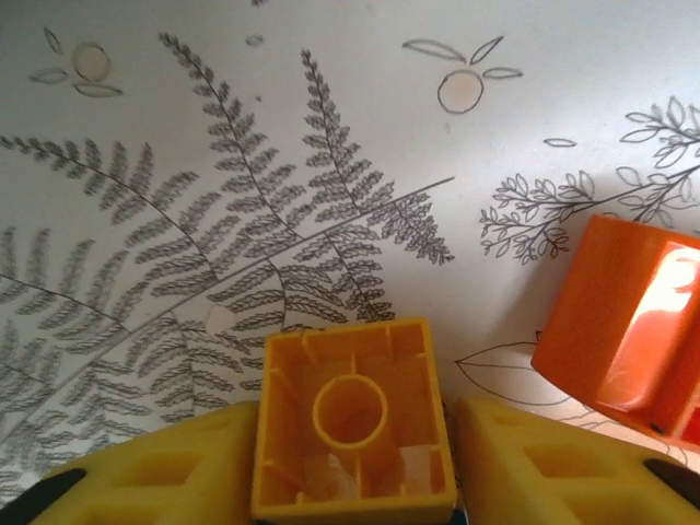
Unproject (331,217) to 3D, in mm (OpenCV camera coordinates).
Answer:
(-4, -9, 87)

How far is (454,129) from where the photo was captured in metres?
0.082

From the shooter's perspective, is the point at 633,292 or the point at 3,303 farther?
the point at 3,303

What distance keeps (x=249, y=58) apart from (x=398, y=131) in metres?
0.032

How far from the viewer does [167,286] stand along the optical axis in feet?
0.302

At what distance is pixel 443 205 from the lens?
0.085m

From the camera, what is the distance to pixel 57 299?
9.5cm

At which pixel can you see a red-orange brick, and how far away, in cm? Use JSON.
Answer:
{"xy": [634, 328], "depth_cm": 6.9}

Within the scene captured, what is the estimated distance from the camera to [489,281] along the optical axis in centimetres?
8.7

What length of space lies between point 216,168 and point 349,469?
2.50 inches

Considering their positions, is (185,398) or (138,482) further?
(185,398)

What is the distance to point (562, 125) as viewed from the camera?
8.1 cm

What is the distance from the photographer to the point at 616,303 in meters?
0.072

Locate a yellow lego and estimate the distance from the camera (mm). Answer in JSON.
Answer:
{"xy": [350, 422], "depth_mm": 82}

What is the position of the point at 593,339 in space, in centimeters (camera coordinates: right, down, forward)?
(4.2, 1.3, 7.4)

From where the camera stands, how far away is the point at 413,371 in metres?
0.083

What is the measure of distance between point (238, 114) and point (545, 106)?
0.059m

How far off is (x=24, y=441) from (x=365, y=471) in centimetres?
8.7
